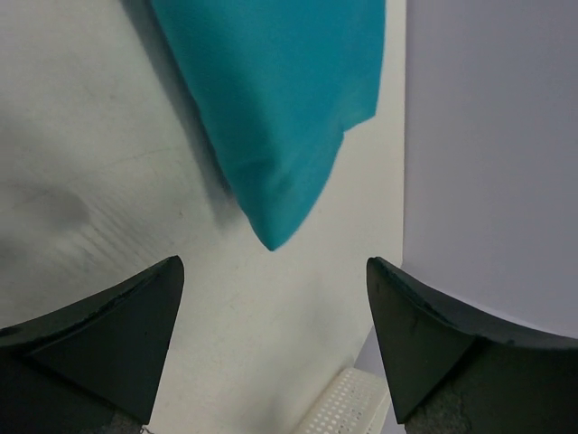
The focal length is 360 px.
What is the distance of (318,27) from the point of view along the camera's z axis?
0.571ft

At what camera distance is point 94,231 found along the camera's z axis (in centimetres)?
15.3

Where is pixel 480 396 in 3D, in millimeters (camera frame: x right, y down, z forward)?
(34, 31, 61)

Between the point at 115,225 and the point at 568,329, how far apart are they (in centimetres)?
81.3

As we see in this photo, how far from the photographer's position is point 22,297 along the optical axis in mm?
136

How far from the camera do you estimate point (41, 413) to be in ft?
0.214

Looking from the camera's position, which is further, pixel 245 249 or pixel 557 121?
pixel 557 121

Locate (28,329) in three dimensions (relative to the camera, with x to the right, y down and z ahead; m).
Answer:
(-0.055, 0.023, 0.074)

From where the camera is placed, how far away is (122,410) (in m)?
0.094

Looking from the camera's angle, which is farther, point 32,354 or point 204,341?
point 204,341

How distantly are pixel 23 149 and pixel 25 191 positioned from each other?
0.015m

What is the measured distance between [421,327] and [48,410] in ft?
0.268

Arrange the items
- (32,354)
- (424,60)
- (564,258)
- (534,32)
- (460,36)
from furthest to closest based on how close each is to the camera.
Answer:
(564,258) → (424,60) → (460,36) → (534,32) → (32,354)

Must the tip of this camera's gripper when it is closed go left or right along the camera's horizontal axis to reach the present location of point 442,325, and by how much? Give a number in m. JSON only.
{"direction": "right", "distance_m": 0.038}

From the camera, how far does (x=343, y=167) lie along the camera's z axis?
351 mm

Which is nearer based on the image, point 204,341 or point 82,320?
point 82,320

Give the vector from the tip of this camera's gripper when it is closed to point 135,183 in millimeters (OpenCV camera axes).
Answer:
(-65, -34, 12)

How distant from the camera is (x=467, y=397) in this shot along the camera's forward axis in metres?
0.065

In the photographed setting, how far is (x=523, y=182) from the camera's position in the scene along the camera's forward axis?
45.7cm

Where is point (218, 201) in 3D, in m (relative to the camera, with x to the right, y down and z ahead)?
(-0.041, -0.012, 0.213)

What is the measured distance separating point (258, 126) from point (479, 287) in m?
0.710

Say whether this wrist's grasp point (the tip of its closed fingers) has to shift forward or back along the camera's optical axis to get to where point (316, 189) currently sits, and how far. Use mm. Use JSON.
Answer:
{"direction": "forward", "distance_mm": 63}

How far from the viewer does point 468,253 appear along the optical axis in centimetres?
64.6

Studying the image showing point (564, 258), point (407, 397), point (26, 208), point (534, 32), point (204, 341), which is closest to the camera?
point (407, 397)

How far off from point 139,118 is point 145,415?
115 mm

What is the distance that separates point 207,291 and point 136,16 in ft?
0.517

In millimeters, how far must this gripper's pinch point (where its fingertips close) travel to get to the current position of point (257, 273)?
133
